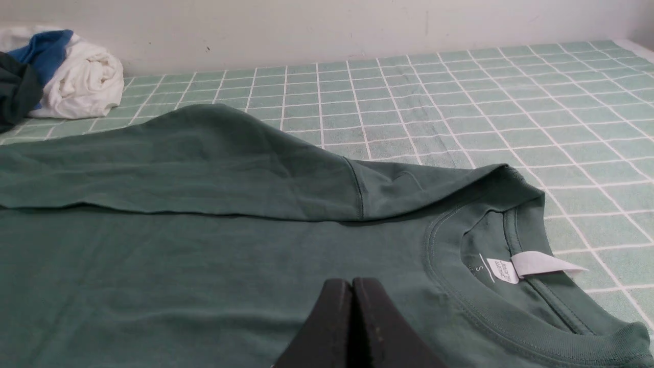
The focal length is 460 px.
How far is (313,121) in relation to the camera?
1.815 ft

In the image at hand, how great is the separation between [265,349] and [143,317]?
90 mm

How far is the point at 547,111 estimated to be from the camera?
0.541 meters

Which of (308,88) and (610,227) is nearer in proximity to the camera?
(610,227)

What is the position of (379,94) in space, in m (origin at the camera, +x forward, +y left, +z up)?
(0.612, -0.057, 0.129)

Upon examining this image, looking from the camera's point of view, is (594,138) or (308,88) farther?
(308,88)

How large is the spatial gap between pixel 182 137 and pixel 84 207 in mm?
127

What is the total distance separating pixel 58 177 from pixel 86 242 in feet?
0.400

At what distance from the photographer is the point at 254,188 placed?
427 mm

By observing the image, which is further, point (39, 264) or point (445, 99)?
point (445, 99)

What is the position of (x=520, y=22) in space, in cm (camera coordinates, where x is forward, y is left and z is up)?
(72.7, -28.7, 26.6)

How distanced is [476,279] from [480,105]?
0.314 meters

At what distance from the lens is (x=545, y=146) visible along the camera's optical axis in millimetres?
472

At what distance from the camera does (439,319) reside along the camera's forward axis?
28.7cm

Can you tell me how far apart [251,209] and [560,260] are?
0.800 ft

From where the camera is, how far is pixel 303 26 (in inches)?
27.94

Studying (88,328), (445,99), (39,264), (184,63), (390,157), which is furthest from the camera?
(184,63)

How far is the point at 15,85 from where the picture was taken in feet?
1.897

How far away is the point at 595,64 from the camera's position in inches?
26.14

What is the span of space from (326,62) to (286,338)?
1.777 feet

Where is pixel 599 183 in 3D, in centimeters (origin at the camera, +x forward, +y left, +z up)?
(41.0, -23.1, 0.8)

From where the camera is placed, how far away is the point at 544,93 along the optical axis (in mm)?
583

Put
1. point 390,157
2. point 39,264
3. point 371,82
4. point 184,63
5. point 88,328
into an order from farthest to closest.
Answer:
point 184,63 → point 371,82 → point 390,157 → point 39,264 → point 88,328
